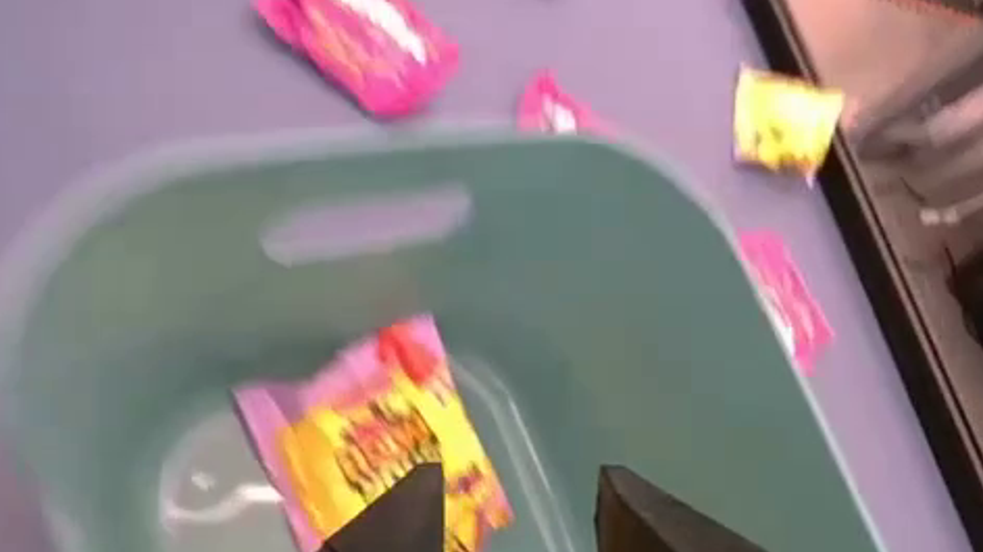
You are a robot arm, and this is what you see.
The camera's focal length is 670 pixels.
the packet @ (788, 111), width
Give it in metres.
0.059 metres
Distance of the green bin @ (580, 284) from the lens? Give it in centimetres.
22.6 centimetres
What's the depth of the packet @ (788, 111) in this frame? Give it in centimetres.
41.7 centimetres
